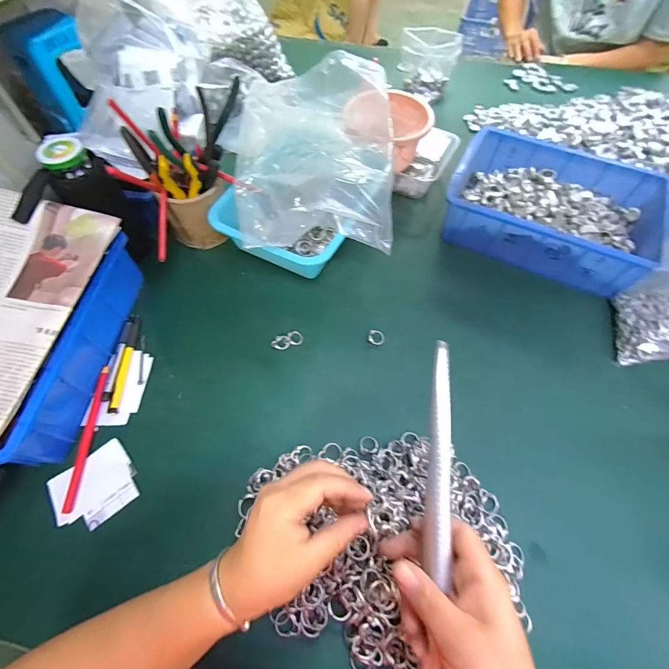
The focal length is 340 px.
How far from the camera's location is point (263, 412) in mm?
422

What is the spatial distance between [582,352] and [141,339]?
1.962 ft

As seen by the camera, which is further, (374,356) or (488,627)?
(374,356)

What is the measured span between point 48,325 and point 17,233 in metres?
0.122

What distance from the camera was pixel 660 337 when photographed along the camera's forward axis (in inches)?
16.75

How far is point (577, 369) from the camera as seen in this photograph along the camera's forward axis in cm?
45.1

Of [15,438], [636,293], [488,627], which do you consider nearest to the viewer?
[488,627]

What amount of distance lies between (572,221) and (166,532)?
2.148 ft

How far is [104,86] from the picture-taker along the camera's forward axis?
19.24 inches

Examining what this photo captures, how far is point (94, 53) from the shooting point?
0.485 metres

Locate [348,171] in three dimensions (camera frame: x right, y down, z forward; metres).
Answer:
(0.018, -0.208, 0.433)

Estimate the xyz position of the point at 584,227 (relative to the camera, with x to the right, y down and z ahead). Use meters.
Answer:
(0.360, -0.154, 0.491)

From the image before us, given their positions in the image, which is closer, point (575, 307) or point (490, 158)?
point (575, 307)

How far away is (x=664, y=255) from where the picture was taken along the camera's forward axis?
1.405 ft

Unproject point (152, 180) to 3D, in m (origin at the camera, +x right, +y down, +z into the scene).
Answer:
(-0.248, -0.210, 0.461)

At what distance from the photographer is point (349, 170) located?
17.09 inches

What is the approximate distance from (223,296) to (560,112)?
0.781m

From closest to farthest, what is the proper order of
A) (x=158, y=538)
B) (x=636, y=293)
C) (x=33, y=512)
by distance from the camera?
1. (x=158, y=538)
2. (x=33, y=512)
3. (x=636, y=293)

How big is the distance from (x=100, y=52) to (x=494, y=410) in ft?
2.469

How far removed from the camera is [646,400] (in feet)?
1.389

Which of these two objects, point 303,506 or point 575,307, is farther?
point 575,307

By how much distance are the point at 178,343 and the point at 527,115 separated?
785 millimetres

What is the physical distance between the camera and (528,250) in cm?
50.5
